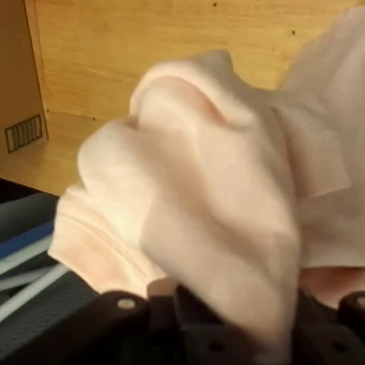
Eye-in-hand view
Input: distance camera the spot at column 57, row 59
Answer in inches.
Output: 28.2 inches
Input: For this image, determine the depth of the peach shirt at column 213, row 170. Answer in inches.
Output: 5.6 inches
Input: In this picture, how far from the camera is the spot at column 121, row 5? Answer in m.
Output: 0.634 meters
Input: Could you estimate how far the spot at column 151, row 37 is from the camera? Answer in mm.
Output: 632 millimeters
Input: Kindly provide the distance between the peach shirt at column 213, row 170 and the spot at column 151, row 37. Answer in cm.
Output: 52.4 centimeters
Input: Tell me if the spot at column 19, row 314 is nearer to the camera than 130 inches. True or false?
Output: true
